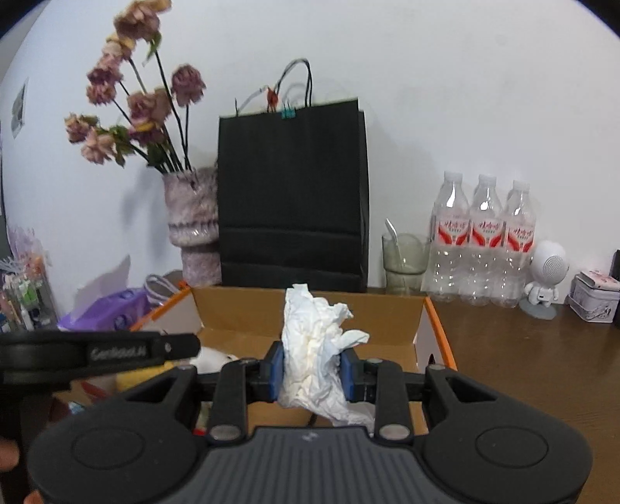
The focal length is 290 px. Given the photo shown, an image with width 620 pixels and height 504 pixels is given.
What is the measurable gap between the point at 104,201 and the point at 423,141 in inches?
37.28

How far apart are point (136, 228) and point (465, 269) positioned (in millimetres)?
852

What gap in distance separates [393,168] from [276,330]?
34.1cm

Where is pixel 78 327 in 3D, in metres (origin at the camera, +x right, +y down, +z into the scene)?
(-0.316, 0.064, 0.292)

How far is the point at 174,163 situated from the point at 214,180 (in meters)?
0.09

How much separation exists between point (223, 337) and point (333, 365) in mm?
310

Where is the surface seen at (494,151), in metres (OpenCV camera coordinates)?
(0.324, -0.227, 0.398)

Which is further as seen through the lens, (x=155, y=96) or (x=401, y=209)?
(x=401, y=209)

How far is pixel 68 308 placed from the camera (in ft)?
3.75

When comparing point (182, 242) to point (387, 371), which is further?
point (182, 242)

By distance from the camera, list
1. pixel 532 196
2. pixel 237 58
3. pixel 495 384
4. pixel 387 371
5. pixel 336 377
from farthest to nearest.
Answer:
pixel 237 58 → pixel 532 196 → pixel 495 384 → pixel 336 377 → pixel 387 371

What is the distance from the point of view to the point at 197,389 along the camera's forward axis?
0.274 ft

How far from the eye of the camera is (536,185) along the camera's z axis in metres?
0.39

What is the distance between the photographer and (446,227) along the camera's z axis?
428 mm

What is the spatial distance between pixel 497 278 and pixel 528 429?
1.580 ft

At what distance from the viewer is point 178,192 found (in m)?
0.48

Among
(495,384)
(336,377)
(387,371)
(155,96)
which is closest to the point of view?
(387,371)

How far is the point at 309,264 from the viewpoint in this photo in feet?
1.53

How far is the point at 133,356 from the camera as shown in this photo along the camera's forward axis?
0.334 ft

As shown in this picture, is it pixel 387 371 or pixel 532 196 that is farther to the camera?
pixel 532 196

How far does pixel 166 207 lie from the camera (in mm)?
510

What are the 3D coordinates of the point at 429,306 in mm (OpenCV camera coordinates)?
(137, 31, 315)

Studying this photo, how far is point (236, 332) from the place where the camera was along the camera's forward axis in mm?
411
